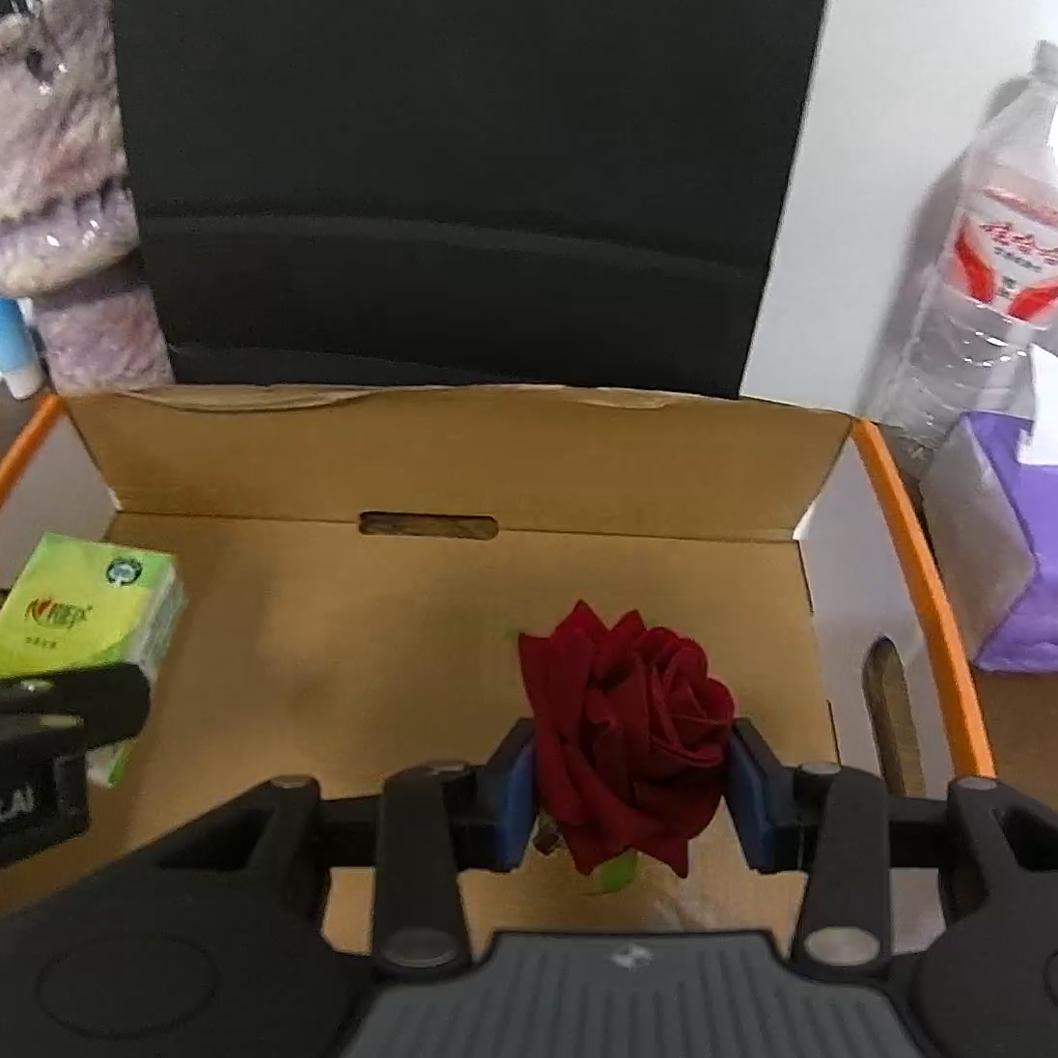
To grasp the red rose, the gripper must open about 3.5 cm.
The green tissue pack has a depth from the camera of 14.9 cm.
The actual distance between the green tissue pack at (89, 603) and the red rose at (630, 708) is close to 14.5 cm.
